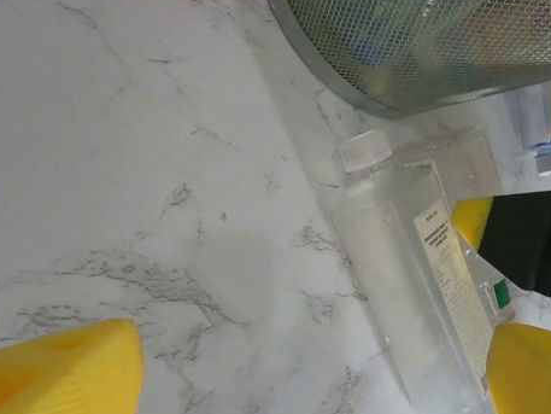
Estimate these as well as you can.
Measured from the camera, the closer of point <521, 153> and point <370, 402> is point <370, 402>.
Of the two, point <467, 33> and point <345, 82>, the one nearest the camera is point <467, 33>.
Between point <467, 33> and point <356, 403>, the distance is 22.9 cm.
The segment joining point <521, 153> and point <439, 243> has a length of 26.6 cm.
